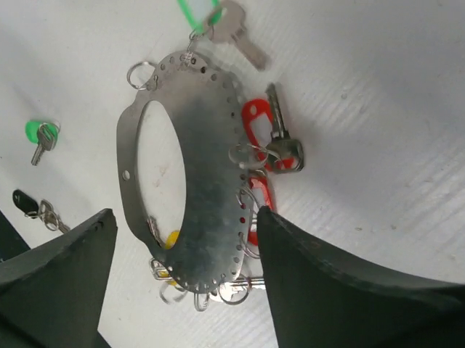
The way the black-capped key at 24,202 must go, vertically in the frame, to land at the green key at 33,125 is up.
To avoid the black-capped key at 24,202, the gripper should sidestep right.
